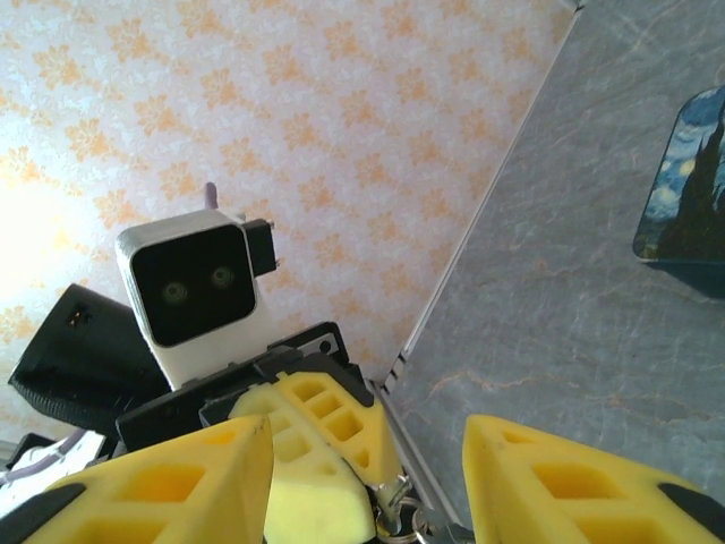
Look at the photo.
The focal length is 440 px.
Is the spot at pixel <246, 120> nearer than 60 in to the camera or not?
Yep
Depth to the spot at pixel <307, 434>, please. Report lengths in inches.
Depth: 5.4 in.
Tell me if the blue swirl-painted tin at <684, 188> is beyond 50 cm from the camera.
Nope
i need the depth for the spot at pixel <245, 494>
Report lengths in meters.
Around 0.075 m.
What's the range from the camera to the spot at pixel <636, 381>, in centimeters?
34.5 cm or so.
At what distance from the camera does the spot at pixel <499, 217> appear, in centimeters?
It's roughly 61.2 cm from the lens.
